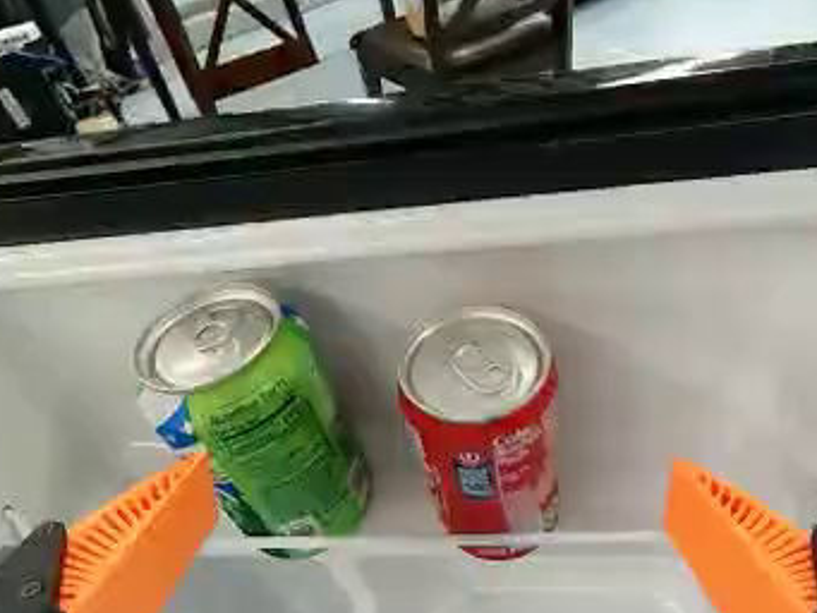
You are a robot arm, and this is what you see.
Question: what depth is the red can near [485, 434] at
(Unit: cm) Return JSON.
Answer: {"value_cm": 19}

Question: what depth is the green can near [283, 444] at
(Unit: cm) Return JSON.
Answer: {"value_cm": 21}

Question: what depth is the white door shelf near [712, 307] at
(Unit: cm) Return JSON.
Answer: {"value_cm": 22}

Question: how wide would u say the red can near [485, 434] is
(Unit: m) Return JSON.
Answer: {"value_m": 0.05}

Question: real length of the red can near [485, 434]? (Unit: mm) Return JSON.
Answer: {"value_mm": 102}

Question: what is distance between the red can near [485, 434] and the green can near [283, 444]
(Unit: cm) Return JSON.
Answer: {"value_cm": 8}

